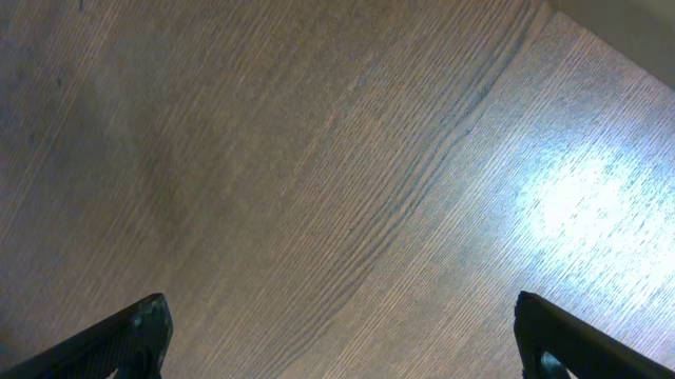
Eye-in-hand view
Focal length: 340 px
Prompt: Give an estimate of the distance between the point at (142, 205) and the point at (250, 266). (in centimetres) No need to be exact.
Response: 10

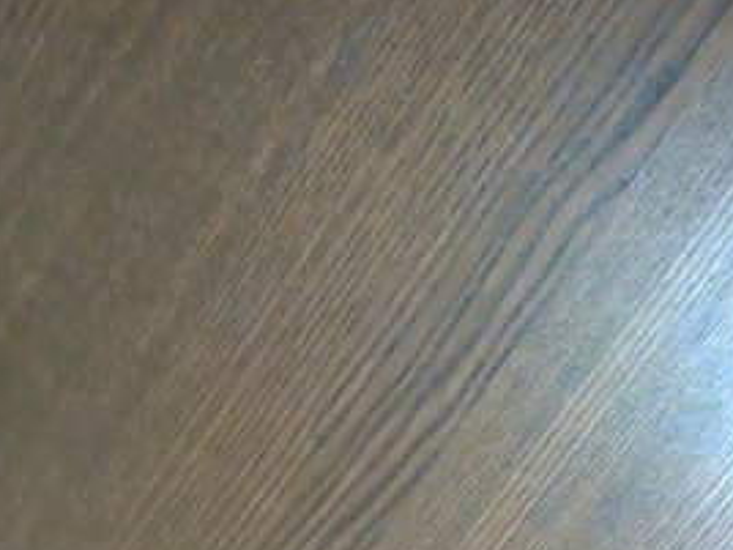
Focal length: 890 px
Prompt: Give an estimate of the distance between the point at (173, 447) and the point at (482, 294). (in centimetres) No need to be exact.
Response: 11

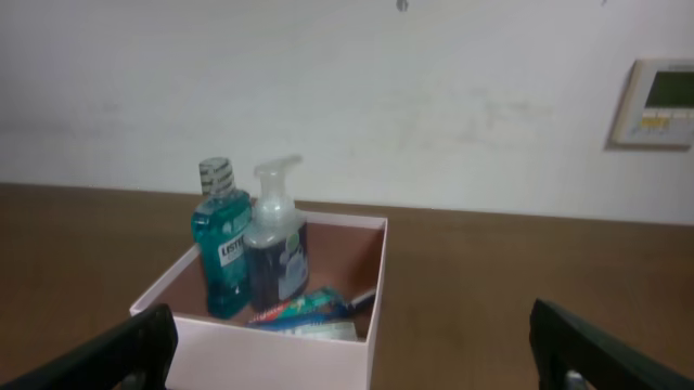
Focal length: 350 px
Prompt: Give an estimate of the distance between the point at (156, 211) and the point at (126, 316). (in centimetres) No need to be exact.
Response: 27

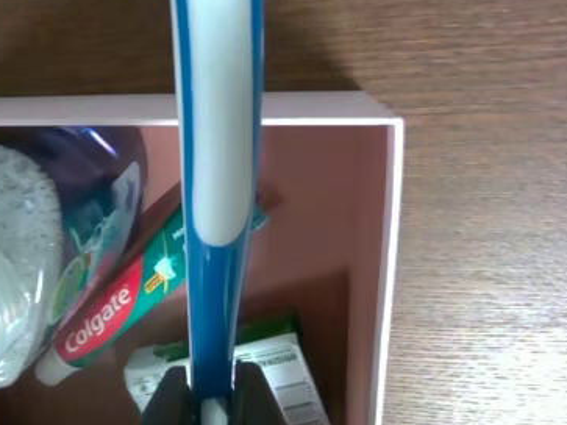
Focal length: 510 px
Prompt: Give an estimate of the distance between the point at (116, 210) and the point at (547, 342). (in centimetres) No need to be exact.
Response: 20

